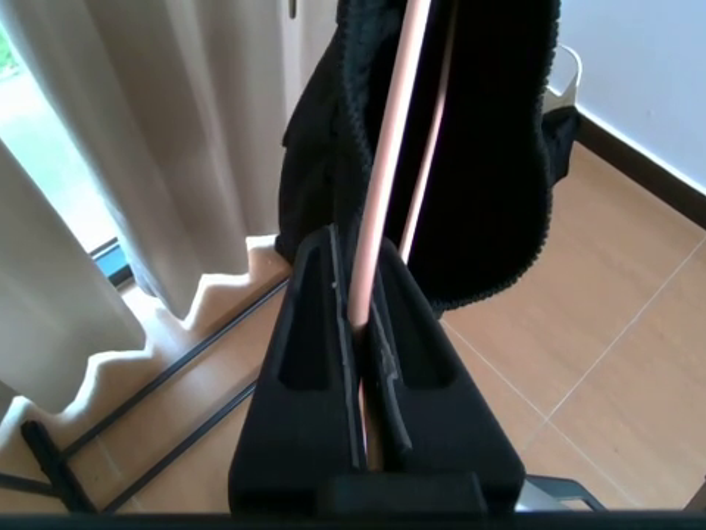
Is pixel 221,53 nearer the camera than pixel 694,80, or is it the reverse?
Pixel 221,53
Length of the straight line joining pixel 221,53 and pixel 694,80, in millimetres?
Roughly 1277 mm
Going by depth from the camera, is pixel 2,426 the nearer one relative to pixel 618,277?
Yes
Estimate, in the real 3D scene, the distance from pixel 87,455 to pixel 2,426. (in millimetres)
Roughly 212 mm
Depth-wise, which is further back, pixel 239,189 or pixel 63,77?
Pixel 239,189
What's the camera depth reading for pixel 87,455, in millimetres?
Roughly 1027 mm
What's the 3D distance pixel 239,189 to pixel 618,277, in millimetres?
Roughly 1108 mm
